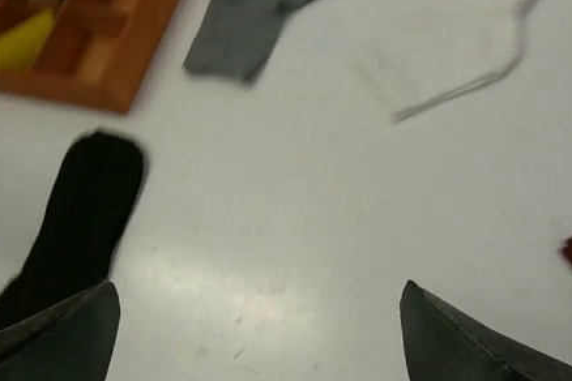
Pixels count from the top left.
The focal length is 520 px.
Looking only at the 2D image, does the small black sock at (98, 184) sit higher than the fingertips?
Yes.

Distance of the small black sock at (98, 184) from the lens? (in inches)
It's roughly 19.2 inches from the lens.

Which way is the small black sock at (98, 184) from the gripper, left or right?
Confirmed: left.

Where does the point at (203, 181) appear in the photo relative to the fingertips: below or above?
The point at (203, 181) appears above the fingertips in the photo.

